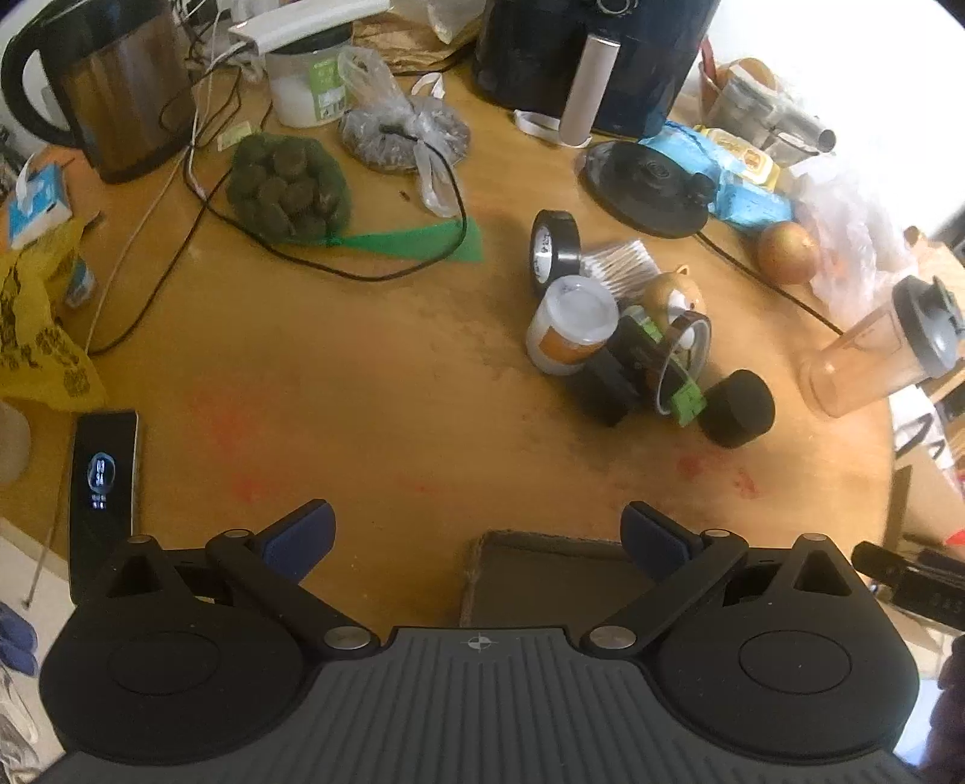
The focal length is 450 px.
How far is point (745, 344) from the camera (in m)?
0.39
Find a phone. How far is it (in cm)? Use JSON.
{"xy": [105, 439], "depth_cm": 25.9}
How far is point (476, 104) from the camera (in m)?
0.46
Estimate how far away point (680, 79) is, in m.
0.39
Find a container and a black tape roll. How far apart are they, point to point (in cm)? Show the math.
Container: at (578, 314), depth ≈ 29.5 cm
Black tape roll: at (554, 240), depth ≈ 30.5 cm
Offset across the image ≈ 5.8 cm
Depth offset = 30.5 - 29.5 = 1.0 cm
Straight-line distance = √(offset across the image² + depth offset²) = √(5.8² + 1.0²) = 5.9 cm
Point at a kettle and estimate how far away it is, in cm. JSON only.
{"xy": [152, 115], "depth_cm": 32.0}
